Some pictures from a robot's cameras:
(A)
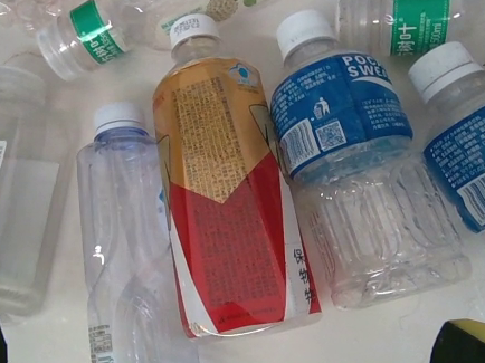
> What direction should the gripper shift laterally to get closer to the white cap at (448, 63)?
Right.
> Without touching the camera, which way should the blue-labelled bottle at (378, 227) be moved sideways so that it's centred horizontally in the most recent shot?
Left.
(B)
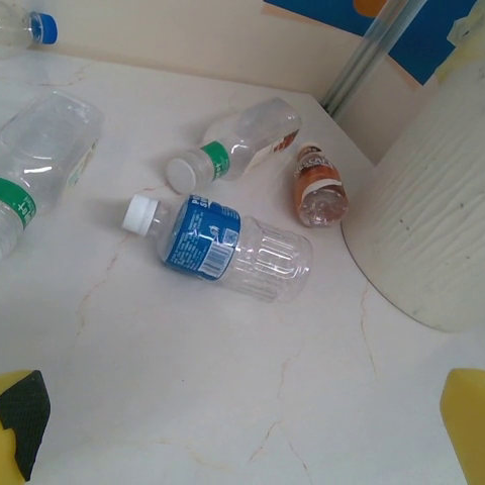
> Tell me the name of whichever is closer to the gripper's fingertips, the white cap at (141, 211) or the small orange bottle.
The white cap.
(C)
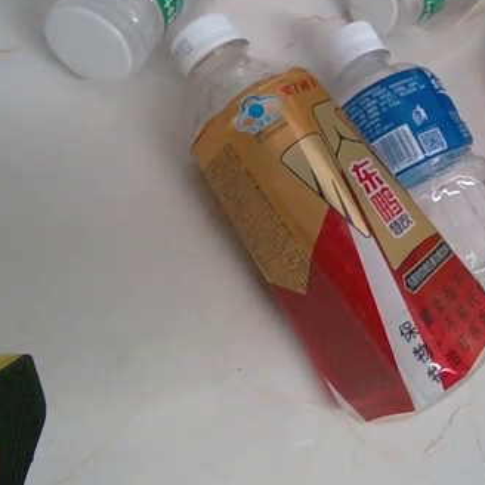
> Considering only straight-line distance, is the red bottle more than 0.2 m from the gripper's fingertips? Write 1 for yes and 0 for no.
0
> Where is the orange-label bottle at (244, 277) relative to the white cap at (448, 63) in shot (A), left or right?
Left.
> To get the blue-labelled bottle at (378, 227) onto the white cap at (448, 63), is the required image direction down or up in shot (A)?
Up.
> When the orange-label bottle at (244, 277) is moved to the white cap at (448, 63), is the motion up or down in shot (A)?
Up.
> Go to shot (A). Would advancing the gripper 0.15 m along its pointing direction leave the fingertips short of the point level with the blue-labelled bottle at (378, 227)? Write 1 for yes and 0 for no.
0
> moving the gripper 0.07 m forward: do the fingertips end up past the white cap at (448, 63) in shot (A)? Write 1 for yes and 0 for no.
0
